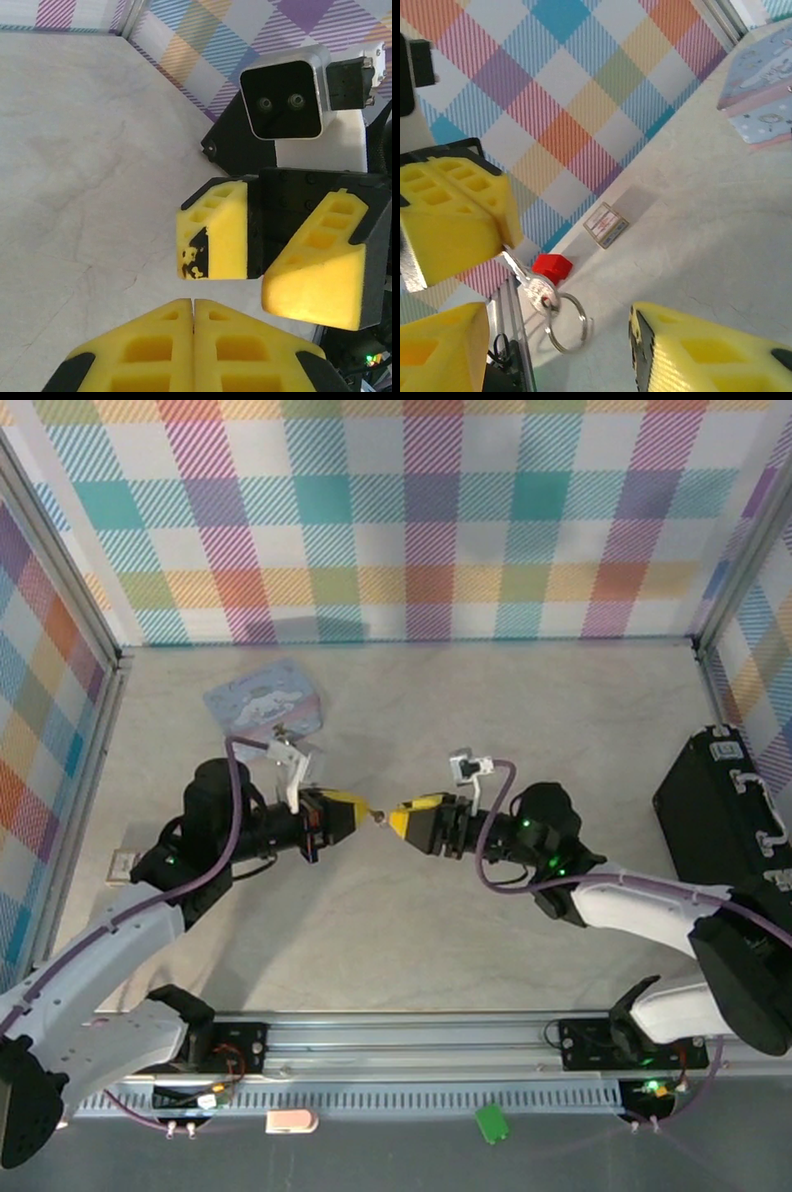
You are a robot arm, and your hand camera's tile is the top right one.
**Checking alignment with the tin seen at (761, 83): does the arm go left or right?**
right

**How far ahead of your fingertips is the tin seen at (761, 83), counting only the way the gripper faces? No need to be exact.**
311mm

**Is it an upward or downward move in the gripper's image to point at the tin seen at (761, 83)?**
up

